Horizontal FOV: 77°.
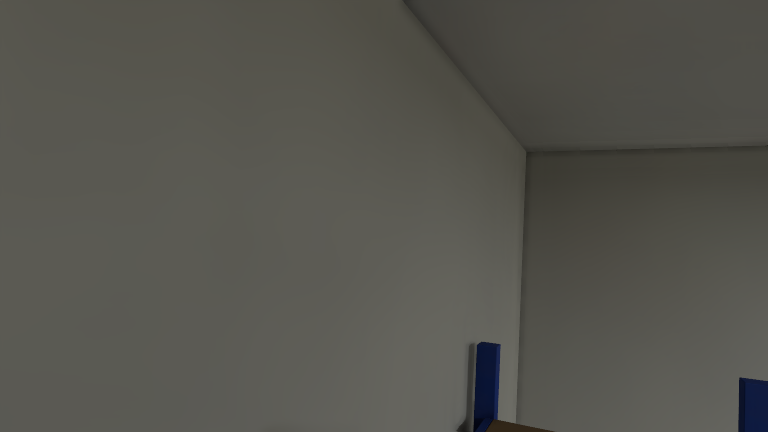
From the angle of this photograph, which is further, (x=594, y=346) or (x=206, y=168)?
(x=594, y=346)

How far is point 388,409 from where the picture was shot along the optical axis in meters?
0.665

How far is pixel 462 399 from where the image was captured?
3.339ft

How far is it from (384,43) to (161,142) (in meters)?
0.380

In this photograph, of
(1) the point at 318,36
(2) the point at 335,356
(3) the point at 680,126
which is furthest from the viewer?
(3) the point at 680,126

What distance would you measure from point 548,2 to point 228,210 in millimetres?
527

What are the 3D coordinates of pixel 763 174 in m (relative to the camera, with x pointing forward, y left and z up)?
(1.420, -1.119, 0.122)

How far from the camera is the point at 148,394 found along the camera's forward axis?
12.27 inches

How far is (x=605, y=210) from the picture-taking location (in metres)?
1.591

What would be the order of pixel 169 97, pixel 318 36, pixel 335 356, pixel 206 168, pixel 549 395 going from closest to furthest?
pixel 169 97
pixel 206 168
pixel 318 36
pixel 335 356
pixel 549 395

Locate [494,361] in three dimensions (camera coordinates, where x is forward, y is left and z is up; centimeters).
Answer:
(102.5, -23.5, -31.0)

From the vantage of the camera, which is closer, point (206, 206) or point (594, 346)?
point (206, 206)

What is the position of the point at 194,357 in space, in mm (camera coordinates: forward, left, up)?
(346, 136, -102)

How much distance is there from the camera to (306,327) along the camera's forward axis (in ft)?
1.560

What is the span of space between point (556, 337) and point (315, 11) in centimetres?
146.1

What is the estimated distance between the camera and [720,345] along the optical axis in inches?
56.59

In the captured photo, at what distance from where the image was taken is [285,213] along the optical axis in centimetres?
43.9

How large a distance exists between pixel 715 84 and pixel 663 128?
0.369 metres

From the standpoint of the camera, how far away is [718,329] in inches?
56.77

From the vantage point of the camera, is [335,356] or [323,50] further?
[335,356]

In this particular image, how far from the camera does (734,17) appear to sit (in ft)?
2.191

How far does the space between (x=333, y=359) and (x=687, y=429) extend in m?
1.436

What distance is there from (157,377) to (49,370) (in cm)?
7.3
